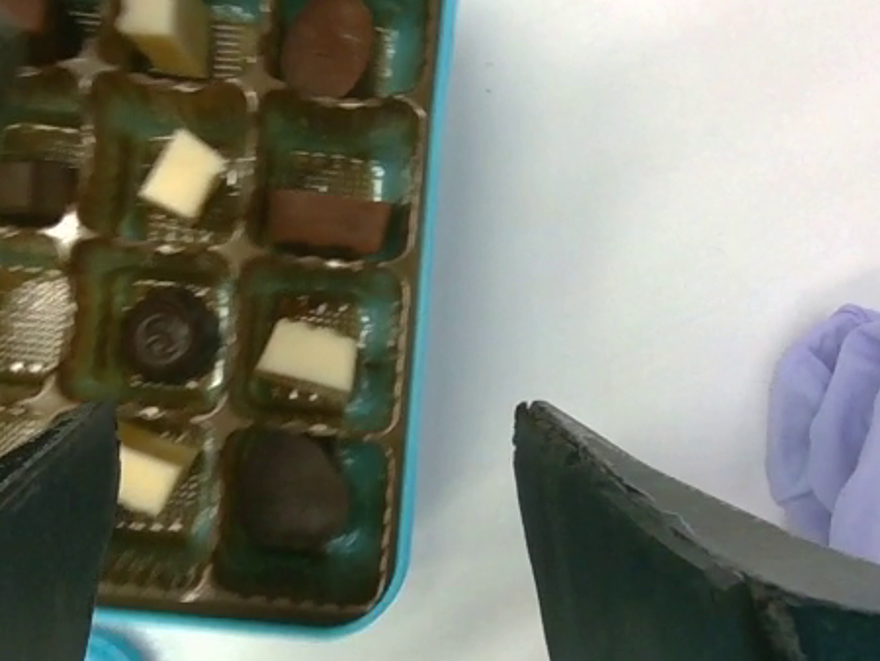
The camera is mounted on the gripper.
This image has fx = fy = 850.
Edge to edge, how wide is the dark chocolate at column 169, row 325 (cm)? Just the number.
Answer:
2.6
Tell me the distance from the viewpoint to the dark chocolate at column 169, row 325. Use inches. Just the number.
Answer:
9.0
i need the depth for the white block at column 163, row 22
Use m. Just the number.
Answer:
0.225
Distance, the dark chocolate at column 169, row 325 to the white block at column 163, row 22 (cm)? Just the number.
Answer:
8.1
